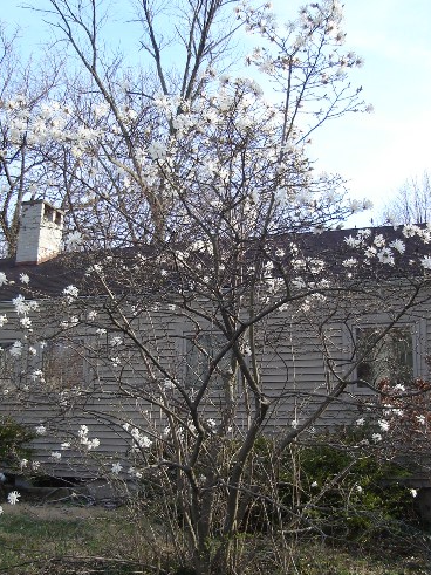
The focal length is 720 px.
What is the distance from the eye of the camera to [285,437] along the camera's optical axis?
542 centimetres

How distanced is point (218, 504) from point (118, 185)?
2.41m

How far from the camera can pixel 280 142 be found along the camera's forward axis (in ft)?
18.2

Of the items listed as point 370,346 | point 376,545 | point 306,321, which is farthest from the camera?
point 376,545

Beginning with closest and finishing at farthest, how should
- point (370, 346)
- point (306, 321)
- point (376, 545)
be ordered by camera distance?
point (370, 346) → point (306, 321) → point (376, 545)

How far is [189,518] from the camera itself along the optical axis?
16.1 ft

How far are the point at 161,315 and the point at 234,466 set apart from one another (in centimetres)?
184

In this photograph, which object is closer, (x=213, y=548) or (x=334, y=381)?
(x=213, y=548)

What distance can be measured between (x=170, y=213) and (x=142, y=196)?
37 cm

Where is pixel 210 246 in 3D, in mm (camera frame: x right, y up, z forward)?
(-37, 285, 5044)

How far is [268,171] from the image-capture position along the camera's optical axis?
5.10m

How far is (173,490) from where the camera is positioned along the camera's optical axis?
5.21 metres

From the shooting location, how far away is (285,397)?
191 inches

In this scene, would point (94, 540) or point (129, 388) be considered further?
point (94, 540)

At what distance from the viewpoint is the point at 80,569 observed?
504 centimetres

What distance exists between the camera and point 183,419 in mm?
5149

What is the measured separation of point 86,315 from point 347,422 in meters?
4.69

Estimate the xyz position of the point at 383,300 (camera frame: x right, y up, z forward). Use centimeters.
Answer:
(106, -8, 453)

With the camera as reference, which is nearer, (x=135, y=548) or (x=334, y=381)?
(x=135, y=548)

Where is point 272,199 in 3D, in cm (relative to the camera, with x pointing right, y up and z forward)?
(36, 56, 461)

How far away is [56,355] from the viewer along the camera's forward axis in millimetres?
7717

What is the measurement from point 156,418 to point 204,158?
2533 millimetres

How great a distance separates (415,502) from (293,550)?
13.7 feet
